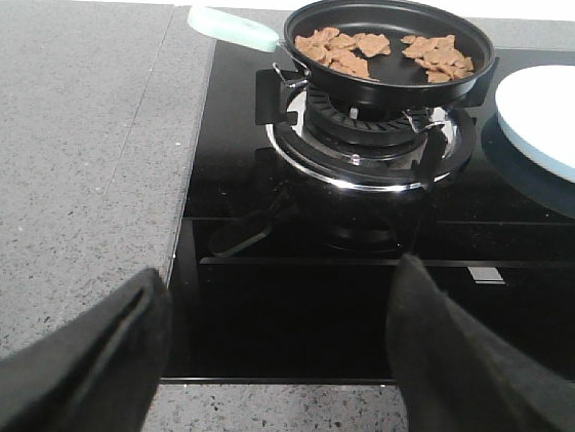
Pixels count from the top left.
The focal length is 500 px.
[request] For the point at <73, 375> and the black frying pan @ <386, 48>, whose distance to the camera is larger?
[reply] The black frying pan @ <386, 48> is farther.
[request] Distance, the black frying pan @ <386, 48> to the point at <73, 375> in cm?
[reply] Around 39.4 centimetres.
[request] So how far is the point at <28, 128> from the meat @ <346, 52> in cm?
[reply] approx 28.2 centimetres
[request] What depth would a depth sensor at the camera report for the meat @ <346, 52> in cm?
[reply] Around 40.6 centimetres.
[request] How far is the point at <259, 337> from where the picture was taken in cm?
[reply] It's roughly 29.6 centimetres from the lens.
